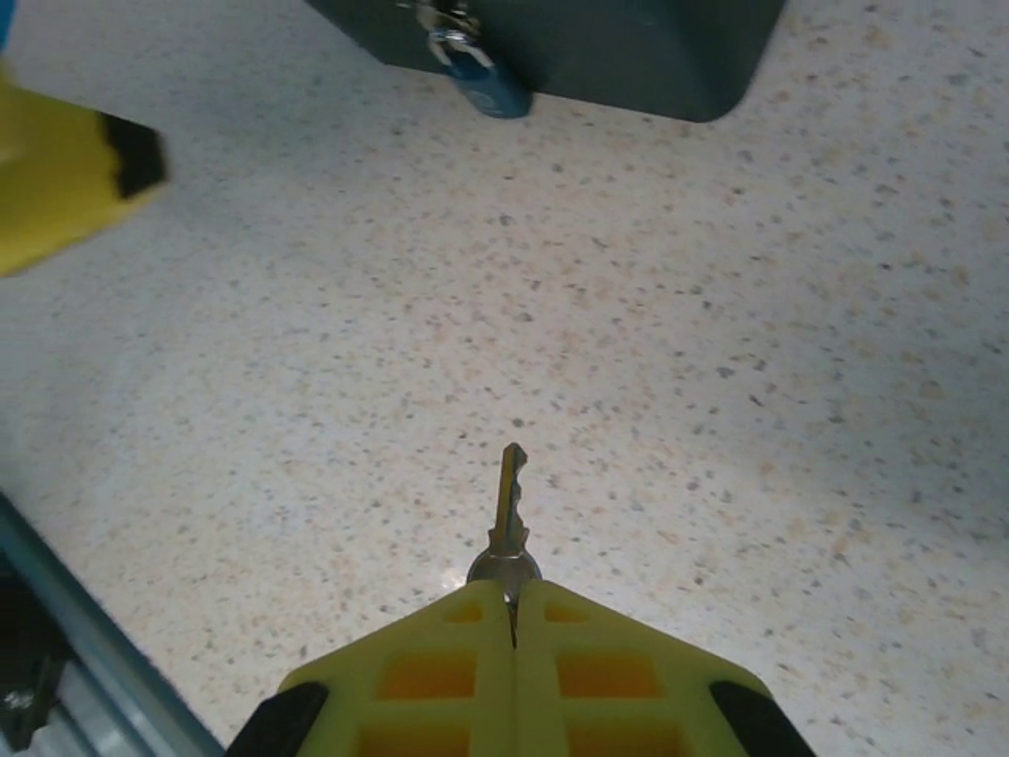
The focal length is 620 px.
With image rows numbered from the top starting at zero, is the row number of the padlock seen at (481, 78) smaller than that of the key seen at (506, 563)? Yes
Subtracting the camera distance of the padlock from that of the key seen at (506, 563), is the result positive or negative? Negative
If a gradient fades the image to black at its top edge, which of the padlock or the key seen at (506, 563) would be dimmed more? The padlock
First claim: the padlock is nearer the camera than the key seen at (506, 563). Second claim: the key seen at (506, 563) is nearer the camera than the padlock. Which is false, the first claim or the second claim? The first claim
